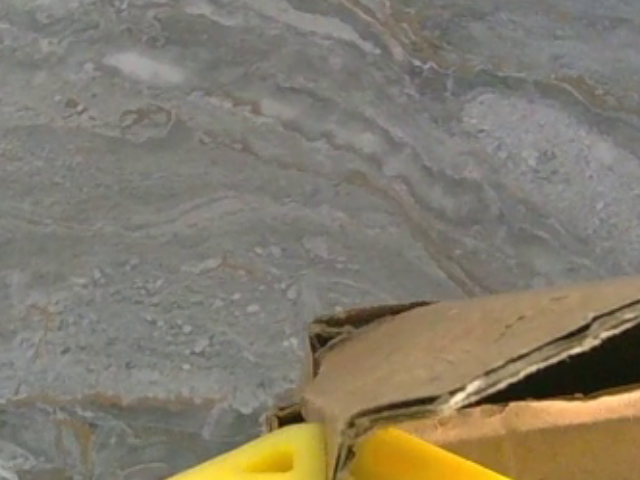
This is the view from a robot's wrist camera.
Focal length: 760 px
What's the camera's distance to point (347, 68)?
12.8 inches
I want to know how far point (241, 18) is from the camera.
12.9 inches
Point (347, 78) — depth?
12.7 inches
